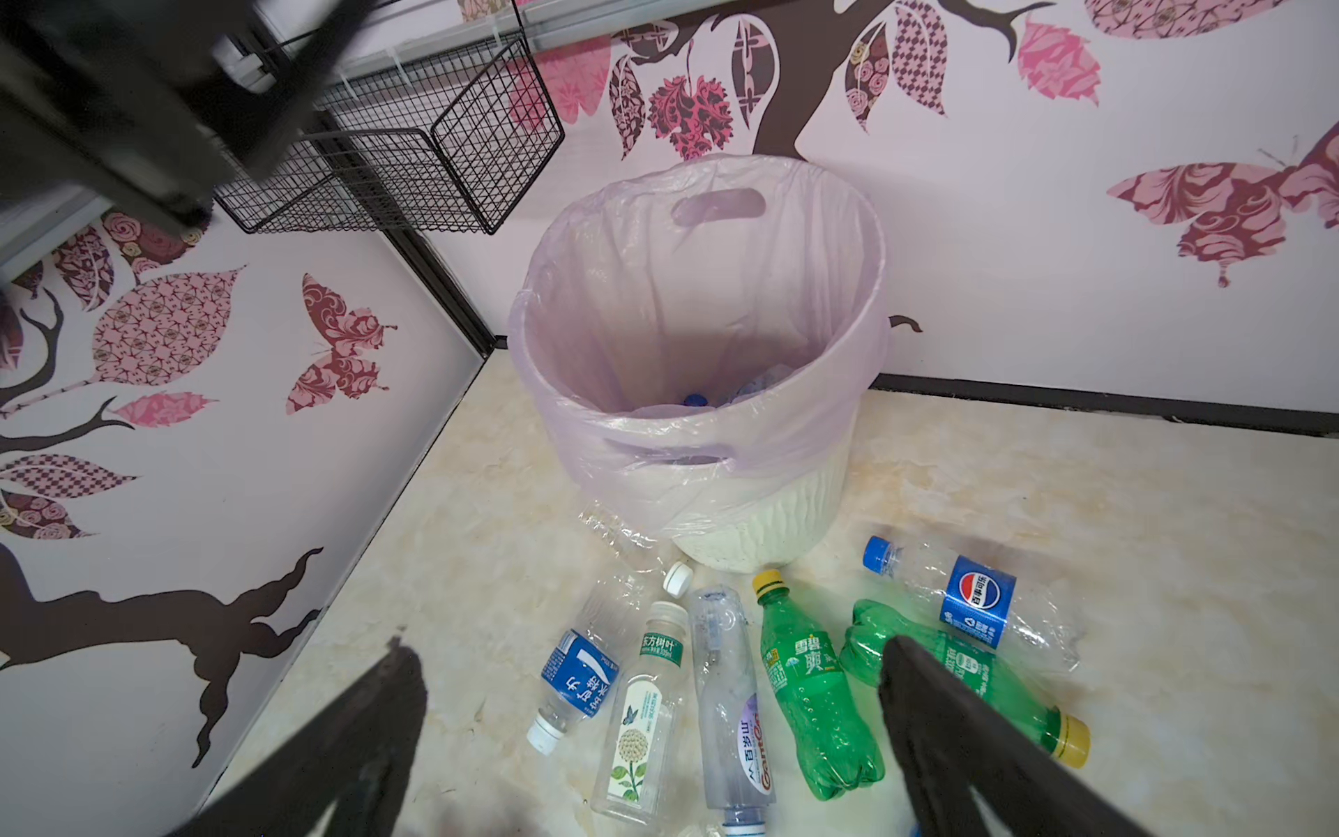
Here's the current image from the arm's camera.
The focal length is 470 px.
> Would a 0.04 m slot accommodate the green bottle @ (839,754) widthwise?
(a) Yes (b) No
(b) No
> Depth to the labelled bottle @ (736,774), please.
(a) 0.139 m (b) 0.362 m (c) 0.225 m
(b) 0.362 m
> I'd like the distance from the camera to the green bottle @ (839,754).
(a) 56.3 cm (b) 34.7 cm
(b) 34.7 cm
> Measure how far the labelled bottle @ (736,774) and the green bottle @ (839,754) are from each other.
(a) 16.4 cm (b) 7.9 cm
(b) 7.9 cm
